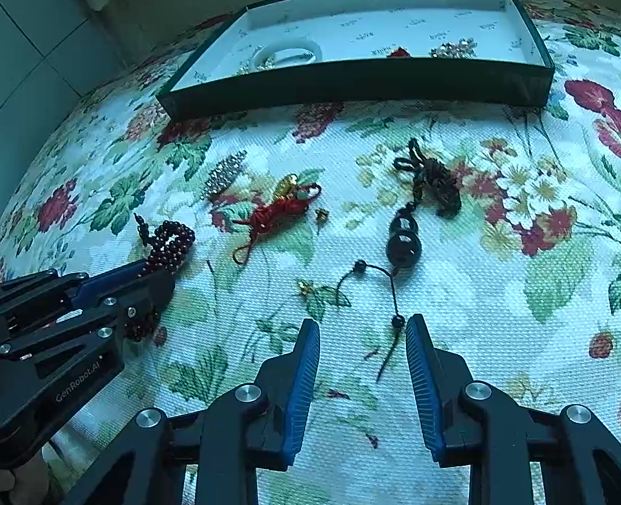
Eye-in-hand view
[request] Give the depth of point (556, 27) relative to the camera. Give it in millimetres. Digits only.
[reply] 229
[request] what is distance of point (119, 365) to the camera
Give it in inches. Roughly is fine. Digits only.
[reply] 5
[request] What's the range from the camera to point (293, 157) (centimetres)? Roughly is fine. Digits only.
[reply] 22
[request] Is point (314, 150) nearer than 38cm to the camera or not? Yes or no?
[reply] yes
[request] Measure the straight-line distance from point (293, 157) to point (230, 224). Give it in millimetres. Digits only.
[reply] 60
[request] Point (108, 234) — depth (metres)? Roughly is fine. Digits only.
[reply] 0.25
